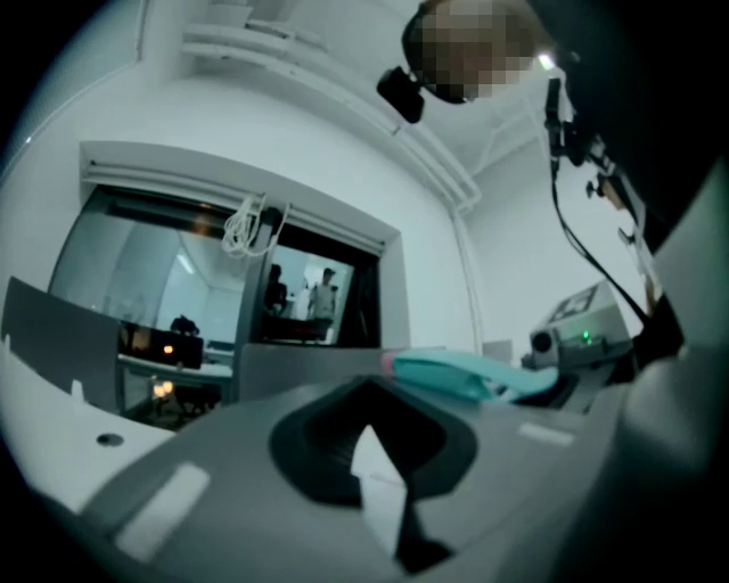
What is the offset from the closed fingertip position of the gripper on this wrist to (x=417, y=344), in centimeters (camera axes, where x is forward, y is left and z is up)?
(81.2, -27.9, -23.4)

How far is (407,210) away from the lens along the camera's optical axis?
1296 millimetres

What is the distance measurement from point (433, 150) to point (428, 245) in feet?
4.100

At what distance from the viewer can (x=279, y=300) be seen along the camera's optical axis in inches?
39.71

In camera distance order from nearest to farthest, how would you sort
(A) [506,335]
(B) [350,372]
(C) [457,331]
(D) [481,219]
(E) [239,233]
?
(B) [350,372], (E) [239,233], (C) [457,331], (A) [506,335], (D) [481,219]

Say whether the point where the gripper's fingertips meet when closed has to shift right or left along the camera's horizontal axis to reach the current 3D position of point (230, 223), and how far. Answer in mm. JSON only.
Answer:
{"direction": "left", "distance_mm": 616}

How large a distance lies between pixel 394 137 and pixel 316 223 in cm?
117.8

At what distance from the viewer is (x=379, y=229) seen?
109.1cm

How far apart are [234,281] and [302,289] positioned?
1.418 ft

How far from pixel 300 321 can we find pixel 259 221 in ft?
2.148

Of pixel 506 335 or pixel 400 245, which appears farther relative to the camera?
pixel 506 335

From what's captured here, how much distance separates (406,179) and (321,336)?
163.3cm

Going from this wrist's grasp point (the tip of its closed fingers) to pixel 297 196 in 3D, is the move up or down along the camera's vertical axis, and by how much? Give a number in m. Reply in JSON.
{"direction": "up", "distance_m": 0.565}

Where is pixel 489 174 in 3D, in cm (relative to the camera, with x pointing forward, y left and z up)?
(185.1, -175.0, 169.6)

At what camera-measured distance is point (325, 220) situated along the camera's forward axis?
3.180ft

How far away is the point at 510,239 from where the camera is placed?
1.604m

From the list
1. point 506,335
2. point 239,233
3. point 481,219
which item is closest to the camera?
point 239,233

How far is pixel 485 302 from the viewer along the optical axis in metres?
1.720

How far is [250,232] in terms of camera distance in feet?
2.418

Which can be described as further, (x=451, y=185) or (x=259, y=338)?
(x=451, y=185)

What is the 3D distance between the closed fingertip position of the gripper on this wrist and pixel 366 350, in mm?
432

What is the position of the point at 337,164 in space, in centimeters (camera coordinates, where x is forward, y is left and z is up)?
(94.7, 18.4, 83.1)

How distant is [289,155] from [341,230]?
52.7cm

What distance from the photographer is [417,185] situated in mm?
1641

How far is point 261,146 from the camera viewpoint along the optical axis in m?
0.641

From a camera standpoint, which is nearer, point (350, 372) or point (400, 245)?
point (350, 372)

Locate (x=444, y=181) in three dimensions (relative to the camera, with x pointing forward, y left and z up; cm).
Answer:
(172.7, -93.0, 133.0)
